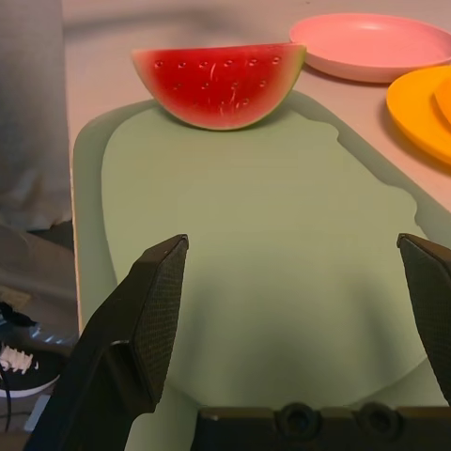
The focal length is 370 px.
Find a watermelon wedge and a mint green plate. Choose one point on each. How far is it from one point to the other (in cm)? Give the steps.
Watermelon wedge: at (221, 88), depth ≈ 27.7 cm
Mint green plate: at (291, 210), depth ≈ 23.6 cm
Offset in the image plane ≈ 10.5 cm
Depth offset = 27.7 − 23.6 = 4.1 cm
Straight-line distance = √(offset in the image plane² + depth offset²) = √(10.5² + 4.1²) = 11.3 cm
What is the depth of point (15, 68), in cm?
86.5
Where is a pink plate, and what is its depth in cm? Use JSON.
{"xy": [360, 47], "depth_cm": 43.3}
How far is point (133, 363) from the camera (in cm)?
8.1
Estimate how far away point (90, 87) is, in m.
0.372
